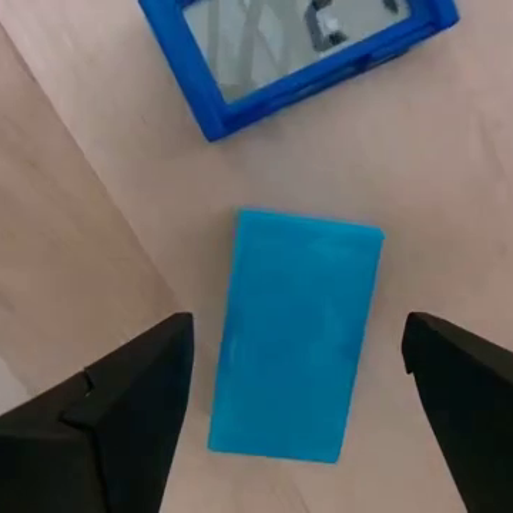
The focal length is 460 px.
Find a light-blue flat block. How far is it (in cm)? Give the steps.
Position in the image: (295, 338)
Opposite edges: (280, 458), (311, 217)
Span in pixels = √((311 − 280)² + (458 − 217)²) = 243 px
Real span ≈ 6.2 cm
Depth = focal length × real span ÷ span in pixels = 460 × 6.2 ÷ 243 = 11.7 cm
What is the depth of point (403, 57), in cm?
11.2
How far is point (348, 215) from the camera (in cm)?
11.8
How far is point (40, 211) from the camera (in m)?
0.112
